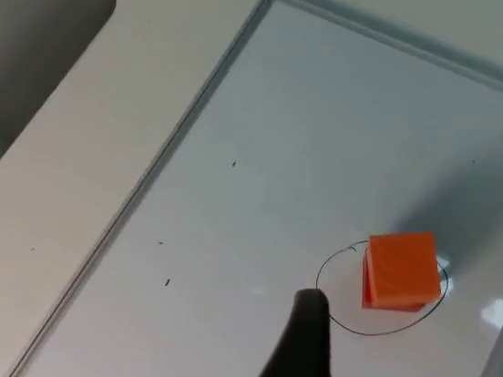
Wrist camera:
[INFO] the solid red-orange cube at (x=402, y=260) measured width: 5.4 cm
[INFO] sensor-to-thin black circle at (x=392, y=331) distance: 50.0 cm
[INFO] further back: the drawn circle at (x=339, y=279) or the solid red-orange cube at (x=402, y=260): the drawn circle
